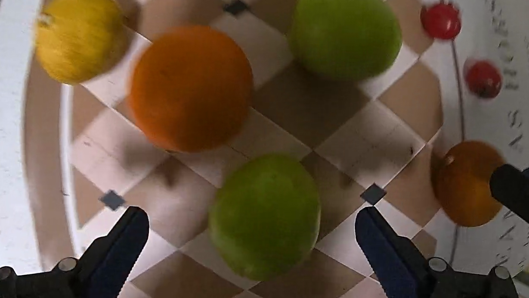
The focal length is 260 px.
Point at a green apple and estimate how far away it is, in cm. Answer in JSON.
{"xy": [264, 216], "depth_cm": 10.2}
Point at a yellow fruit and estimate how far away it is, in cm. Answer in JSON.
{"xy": [80, 29], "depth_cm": 10.6}
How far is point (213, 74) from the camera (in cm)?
10.3
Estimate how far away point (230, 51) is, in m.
0.110
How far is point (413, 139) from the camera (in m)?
0.147
